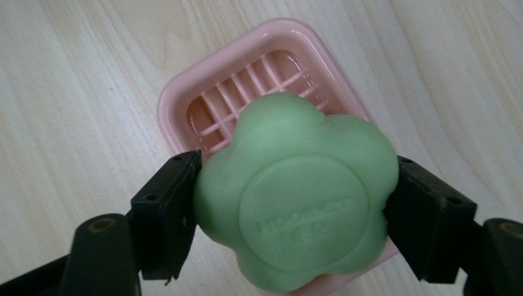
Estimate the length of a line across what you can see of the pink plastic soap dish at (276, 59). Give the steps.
Actual span ≈ 8.4 cm
Edge pixels: (158, 110), (335, 66)
Span in the image = √((335 - 158)² + (110 - 66)²) = 182 px
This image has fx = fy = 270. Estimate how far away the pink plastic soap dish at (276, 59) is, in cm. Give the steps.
Depth = focal length × actual span / span in the image = 270 × 8.4 / 182 = 12.5 cm
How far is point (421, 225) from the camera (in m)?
0.072
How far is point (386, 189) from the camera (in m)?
0.078
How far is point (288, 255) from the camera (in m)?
0.074
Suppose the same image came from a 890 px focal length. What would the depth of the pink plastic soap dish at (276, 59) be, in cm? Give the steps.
Depth = focal length × actual span / span in the image = 890 × 8.4 / 182 = 41.1 cm
